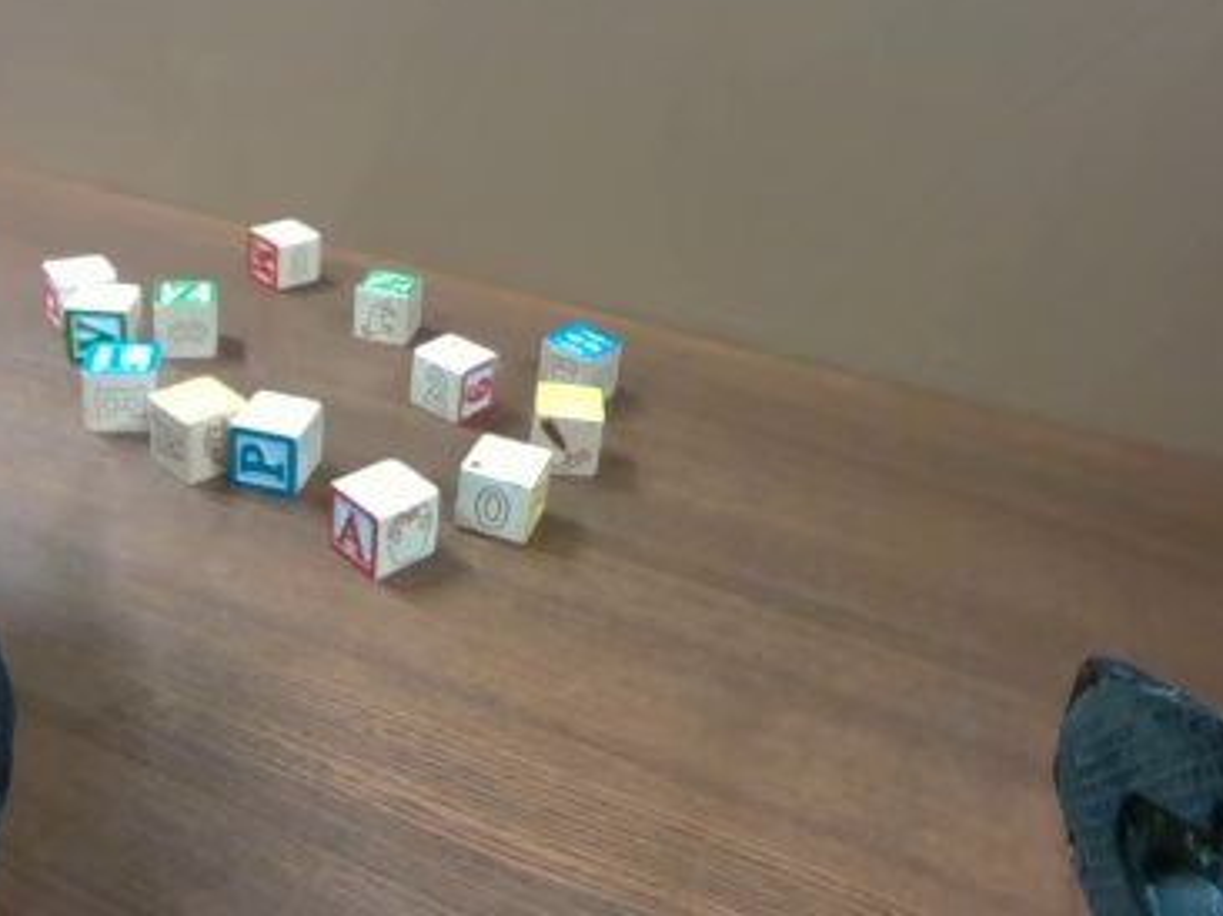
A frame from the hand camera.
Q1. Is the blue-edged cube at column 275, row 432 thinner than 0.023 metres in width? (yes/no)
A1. no

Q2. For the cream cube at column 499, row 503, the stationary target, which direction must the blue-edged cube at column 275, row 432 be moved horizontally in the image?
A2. right

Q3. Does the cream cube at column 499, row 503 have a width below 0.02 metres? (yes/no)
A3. no

